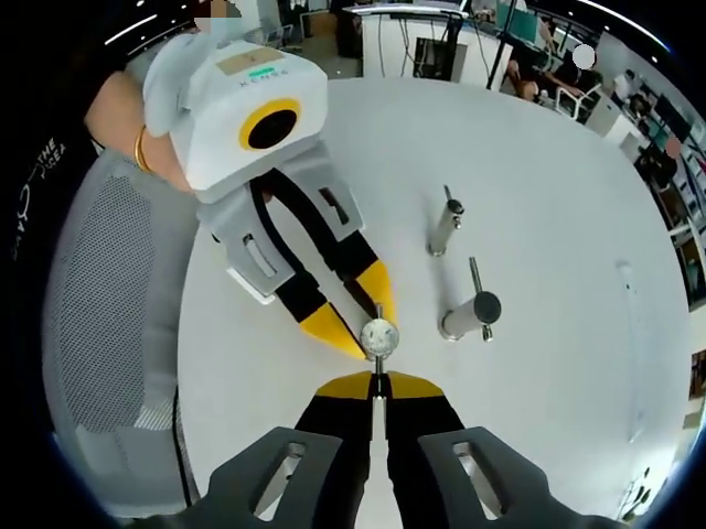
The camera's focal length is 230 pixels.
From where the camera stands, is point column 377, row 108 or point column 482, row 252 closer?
point column 482, row 252
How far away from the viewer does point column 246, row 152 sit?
0.078m
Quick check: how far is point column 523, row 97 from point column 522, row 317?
2.129m
